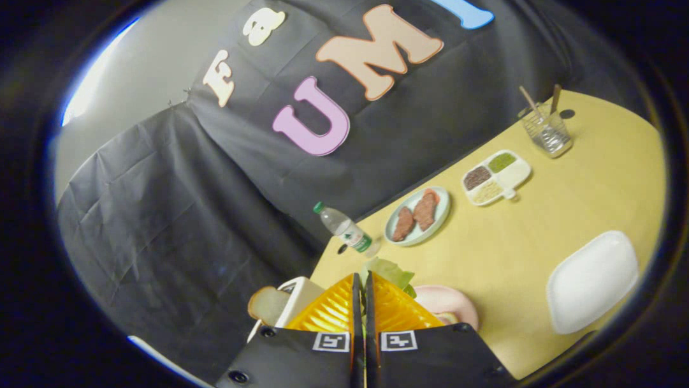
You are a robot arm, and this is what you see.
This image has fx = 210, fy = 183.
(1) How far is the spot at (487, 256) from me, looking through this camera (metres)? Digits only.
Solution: 0.28
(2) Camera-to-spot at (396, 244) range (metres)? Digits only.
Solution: 0.50
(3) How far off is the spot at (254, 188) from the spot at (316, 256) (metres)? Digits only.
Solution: 0.52
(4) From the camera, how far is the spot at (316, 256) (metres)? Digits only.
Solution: 1.03
